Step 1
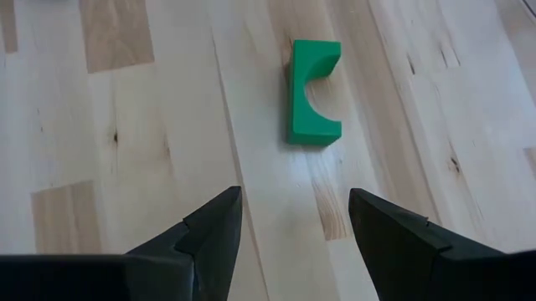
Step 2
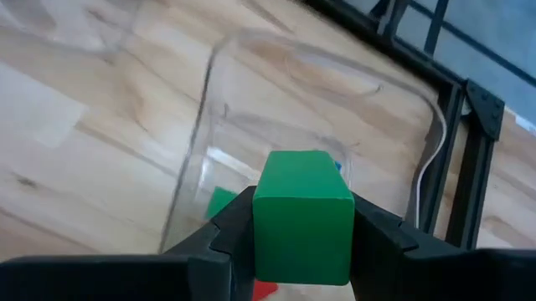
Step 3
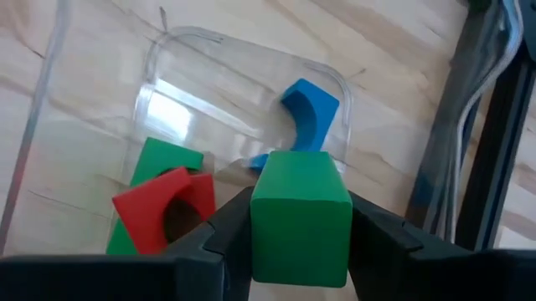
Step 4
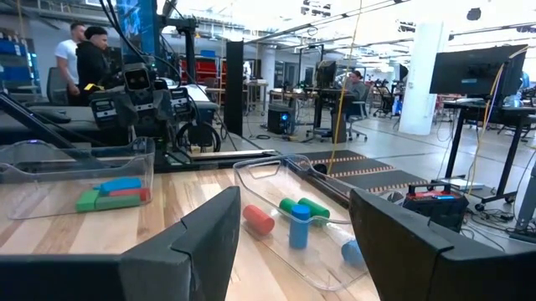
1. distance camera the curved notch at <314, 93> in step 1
19.1 cm.
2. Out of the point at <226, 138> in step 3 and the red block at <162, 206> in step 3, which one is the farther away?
The point at <226, 138> in step 3.
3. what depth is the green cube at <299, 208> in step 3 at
7.9 cm.
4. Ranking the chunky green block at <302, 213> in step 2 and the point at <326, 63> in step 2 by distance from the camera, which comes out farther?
The point at <326, 63> in step 2.
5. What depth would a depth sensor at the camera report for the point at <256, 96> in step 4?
598.3 cm.
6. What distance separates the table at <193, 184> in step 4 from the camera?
64.8 cm.
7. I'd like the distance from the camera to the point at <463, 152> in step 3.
22.4 cm.
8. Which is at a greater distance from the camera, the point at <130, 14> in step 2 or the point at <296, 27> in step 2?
The point at <296, 27> in step 2.
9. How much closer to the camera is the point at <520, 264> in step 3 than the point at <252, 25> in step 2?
26.0 cm.
